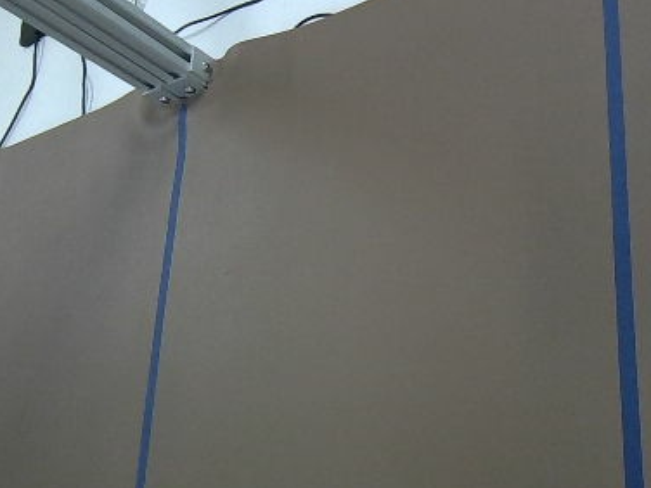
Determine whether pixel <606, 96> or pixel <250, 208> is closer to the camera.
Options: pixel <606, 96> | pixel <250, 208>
pixel <606, 96>
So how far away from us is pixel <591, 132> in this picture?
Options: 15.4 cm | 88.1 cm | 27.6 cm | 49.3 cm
49.3 cm
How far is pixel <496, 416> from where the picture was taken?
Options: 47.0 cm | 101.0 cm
47.0 cm
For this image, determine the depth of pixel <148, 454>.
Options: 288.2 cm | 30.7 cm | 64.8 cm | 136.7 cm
64.8 cm
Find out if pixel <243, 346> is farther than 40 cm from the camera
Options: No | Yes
Yes
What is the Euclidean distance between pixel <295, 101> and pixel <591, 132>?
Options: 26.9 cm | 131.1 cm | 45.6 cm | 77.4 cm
26.9 cm
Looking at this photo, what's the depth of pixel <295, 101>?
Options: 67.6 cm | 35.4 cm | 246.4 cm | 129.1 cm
67.6 cm
